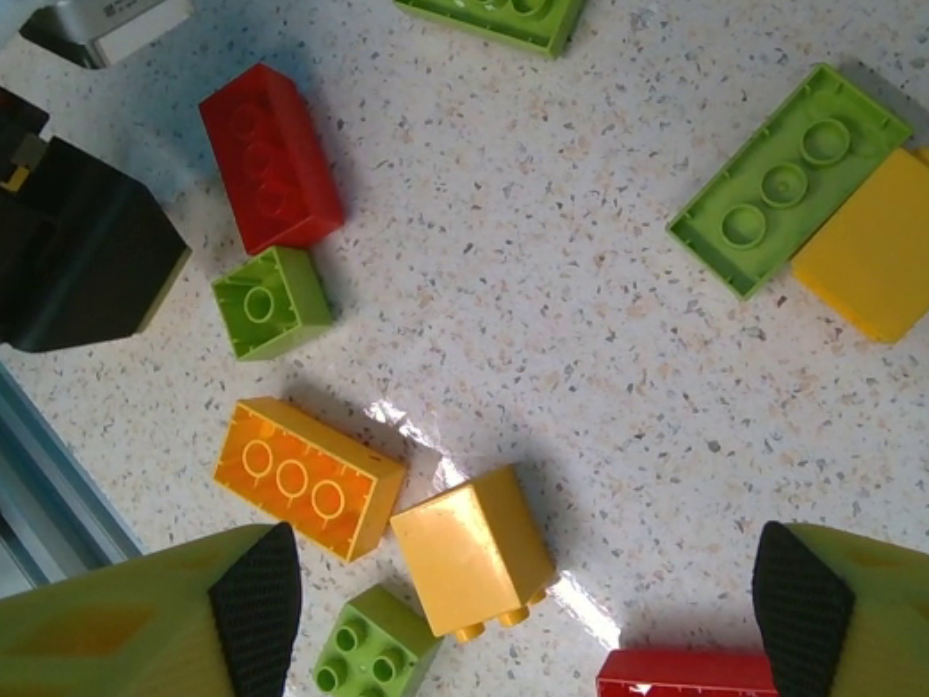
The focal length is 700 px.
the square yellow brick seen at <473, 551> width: 1.7 inches
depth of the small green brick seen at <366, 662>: 9.0 inches
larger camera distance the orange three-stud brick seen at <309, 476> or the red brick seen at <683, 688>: The orange three-stud brick
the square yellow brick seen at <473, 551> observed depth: 8.1 inches
